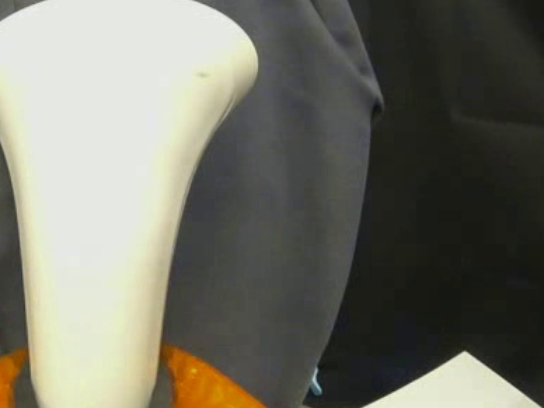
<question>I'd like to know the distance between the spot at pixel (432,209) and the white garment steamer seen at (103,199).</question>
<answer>110.6 cm</answer>
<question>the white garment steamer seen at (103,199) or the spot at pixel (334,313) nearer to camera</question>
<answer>the white garment steamer seen at (103,199)</answer>
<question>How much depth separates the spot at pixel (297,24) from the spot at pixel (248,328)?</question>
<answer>4.4 cm</answer>
